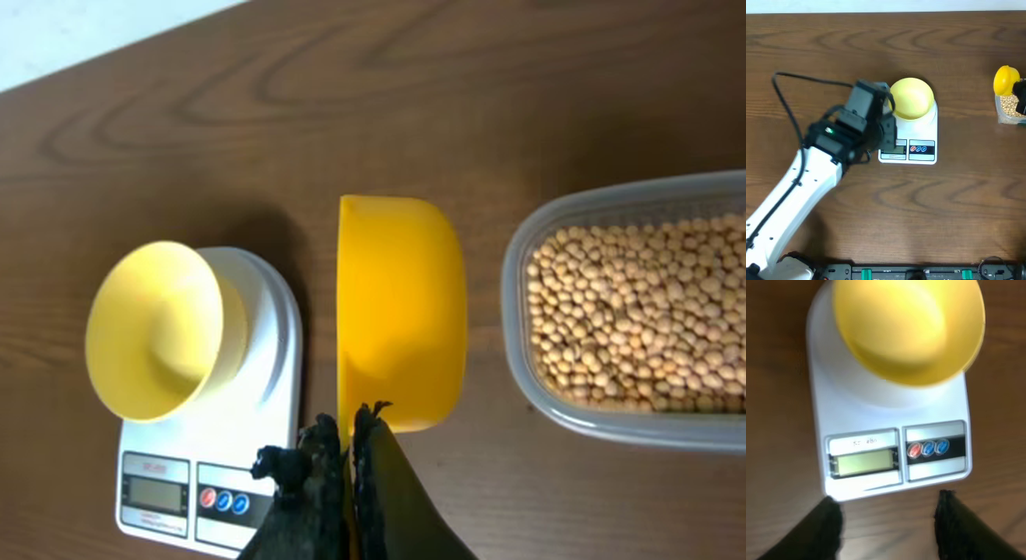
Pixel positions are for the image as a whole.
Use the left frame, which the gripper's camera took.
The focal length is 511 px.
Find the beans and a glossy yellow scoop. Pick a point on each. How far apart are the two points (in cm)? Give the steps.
Beans: at (683, 314), depth ≈ 24.1 cm
Glossy yellow scoop: at (402, 314), depth ≈ 10.9 cm
Difference across the image ≈ 15.3 cm
Depth difference = 24.1 − 10.9 = 13.2 cm
Straight-line distance = √(difference across the image² + depth difference²) = √(15.3² + 13.2²) = 20.2 cm
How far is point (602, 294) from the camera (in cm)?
25.5
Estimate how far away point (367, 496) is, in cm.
6.9
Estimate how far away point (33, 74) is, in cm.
61.2
